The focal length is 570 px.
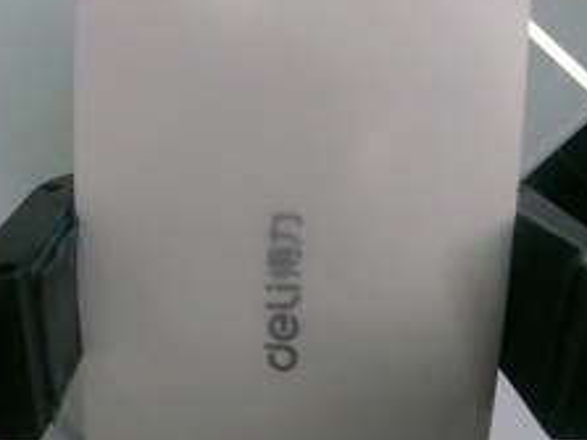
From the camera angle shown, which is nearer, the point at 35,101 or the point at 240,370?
the point at 240,370

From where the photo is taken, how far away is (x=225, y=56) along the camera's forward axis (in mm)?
80

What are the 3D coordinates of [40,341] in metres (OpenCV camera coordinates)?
(-0.033, 0.016, 0.073)

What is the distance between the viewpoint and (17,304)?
0.067m

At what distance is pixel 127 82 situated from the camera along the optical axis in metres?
0.080

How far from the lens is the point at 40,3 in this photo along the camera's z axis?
0.437ft

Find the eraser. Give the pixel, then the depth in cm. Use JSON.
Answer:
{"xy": [293, 206], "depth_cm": 8.4}

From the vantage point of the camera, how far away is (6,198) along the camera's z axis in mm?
142

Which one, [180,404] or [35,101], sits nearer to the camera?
[180,404]

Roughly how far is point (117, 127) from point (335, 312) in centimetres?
4.2

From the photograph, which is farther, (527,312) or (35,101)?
(35,101)

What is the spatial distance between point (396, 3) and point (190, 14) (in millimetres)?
29

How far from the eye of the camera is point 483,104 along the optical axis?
83 mm

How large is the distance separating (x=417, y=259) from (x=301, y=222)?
0.058 feet

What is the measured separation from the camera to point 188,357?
8.8 cm

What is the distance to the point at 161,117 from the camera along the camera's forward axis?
81 mm

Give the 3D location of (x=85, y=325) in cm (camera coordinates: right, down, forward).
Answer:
(-3.3, 1.7, 8.7)

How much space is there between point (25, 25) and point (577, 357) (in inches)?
5.32
